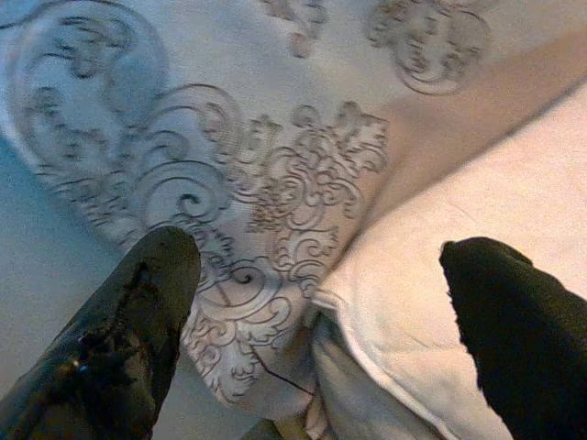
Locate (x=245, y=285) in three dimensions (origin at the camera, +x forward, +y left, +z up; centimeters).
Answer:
(25.6, 3.3, -4.9)

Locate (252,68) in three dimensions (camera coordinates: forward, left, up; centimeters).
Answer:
(21.1, 2.3, 8.4)

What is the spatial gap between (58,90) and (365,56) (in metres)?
0.18

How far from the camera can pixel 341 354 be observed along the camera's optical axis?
28.8 centimetres

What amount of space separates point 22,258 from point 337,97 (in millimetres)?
276

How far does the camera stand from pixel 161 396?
0.07 m

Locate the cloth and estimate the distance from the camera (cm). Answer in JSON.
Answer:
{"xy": [275, 183], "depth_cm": 24.0}

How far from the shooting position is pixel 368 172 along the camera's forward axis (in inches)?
11.12

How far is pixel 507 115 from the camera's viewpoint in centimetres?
36.7

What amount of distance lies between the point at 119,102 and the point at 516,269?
0.19 metres

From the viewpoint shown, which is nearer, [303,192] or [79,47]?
[79,47]

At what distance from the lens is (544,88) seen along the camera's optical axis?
0.39m

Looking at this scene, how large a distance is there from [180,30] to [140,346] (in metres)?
0.17

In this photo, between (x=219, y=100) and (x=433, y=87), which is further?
(x=433, y=87)

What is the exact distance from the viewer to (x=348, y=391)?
11.41 inches

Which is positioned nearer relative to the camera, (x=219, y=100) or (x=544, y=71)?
(x=219, y=100)

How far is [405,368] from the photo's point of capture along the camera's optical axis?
231mm

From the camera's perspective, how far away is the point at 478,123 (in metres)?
0.34

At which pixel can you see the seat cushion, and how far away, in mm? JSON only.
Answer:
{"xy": [477, 183], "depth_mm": 326}
